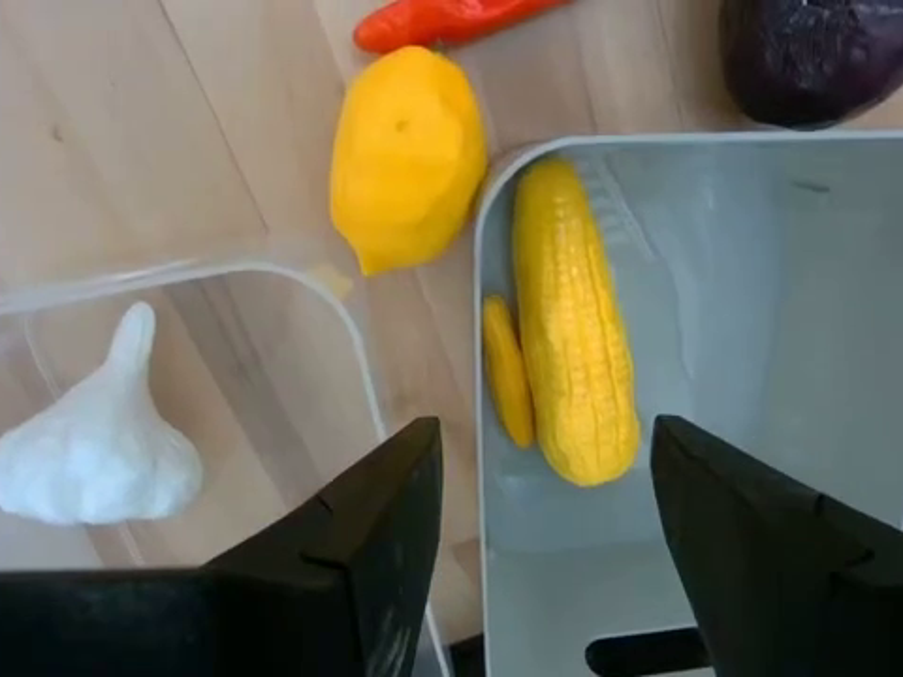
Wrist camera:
In this photo, with respect to the grey-white bin seen at (794, 241), does the garlic bulb appear left or right? left
Toward the grey-white bin seen at (794, 241) in the image: is the garlic bulb moved up or down? up
